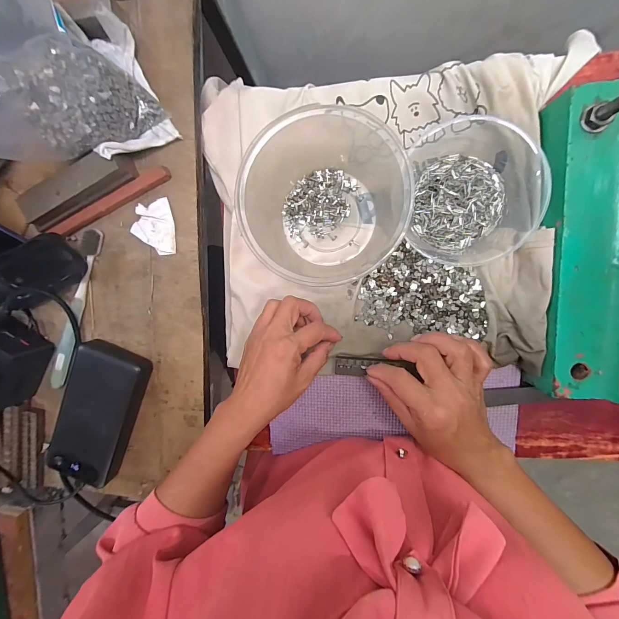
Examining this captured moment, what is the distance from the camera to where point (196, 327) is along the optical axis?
0.32 metres

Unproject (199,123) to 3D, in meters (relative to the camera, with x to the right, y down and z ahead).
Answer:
(-0.110, -0.186, 0.305)

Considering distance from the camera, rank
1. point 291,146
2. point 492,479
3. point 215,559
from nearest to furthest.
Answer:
point 215,559 → point 492,479 → point 291,146

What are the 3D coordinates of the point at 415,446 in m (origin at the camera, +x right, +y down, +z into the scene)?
(0.106, 0.137, 0.304)

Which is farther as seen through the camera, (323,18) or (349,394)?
(323,18)

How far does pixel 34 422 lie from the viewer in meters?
0.35

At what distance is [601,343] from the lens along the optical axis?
0.26 m

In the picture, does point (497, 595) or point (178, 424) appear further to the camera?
point (178, 424)

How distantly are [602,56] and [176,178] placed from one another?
413 millimetres

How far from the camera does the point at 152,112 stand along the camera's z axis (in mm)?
285

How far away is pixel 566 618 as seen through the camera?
0.603ft

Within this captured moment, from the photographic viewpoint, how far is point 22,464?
0.36m

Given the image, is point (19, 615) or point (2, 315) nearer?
point (2, 315)

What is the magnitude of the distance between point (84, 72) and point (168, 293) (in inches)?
7.81

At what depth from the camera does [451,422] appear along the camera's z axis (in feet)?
0.81

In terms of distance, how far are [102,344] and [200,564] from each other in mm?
235

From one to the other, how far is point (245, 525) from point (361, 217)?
294 millimetres

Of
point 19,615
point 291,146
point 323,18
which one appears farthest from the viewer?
point 19,615

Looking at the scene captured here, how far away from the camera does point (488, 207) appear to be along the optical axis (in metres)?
0.29

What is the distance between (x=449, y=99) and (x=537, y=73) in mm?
75

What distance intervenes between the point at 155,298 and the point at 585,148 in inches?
16.10

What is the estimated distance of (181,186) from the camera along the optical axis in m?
0.30

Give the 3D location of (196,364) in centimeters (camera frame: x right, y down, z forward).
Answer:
(-12.2, 6.0, 32.8)
